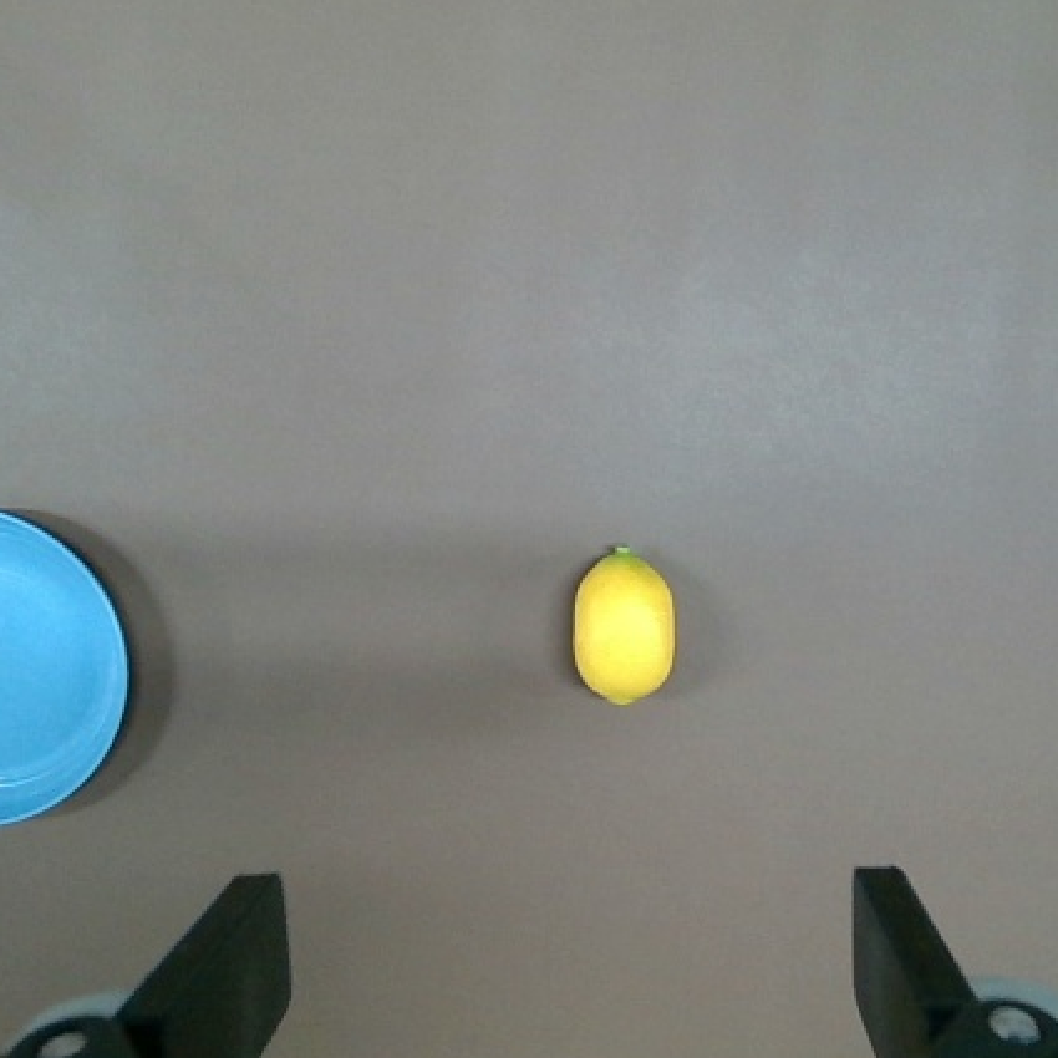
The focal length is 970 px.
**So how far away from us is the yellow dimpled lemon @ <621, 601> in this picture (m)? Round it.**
0.55 m

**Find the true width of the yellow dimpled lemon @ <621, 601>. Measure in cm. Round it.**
6 cm

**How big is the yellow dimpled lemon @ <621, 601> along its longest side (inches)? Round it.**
4 in

